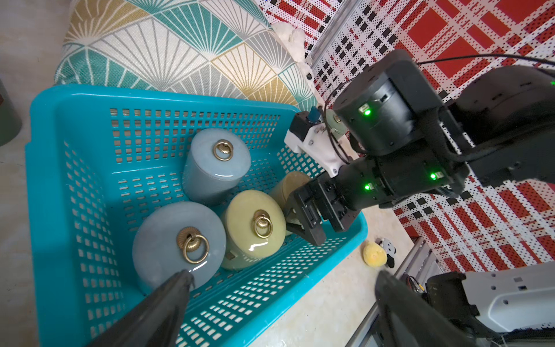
Prompt: Which sideways error, left or right from the camera's view, does the grey canister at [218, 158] have when the gripper is the reference?
Response: Left.

Prompt: Would at least one of these be false in the camera view: 'the grey canister is right of the gripper', 'the gripper is left of the grey canister'?
Response: Yes.

